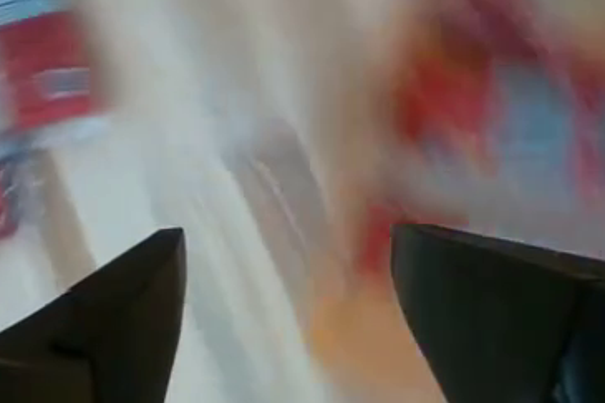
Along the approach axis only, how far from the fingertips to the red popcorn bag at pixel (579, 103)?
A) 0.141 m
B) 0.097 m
B
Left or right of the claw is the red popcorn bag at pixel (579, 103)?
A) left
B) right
B
